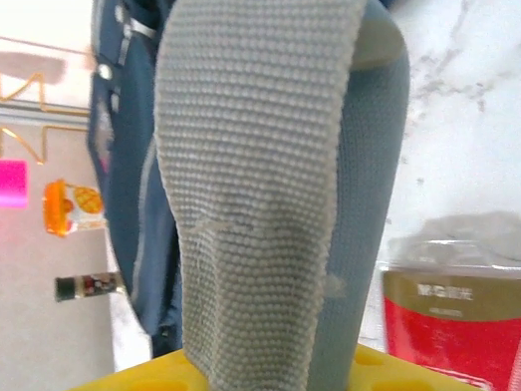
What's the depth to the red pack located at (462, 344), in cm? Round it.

It's 17 cm away.

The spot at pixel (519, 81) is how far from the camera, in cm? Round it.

That's 15 cm.

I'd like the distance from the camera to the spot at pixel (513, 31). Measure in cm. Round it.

16 cm or so.

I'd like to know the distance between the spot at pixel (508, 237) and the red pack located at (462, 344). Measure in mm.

Approximately 51 mm.

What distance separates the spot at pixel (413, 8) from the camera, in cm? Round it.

I'd estimate 20 cm.

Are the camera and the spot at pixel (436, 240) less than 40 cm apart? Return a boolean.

True

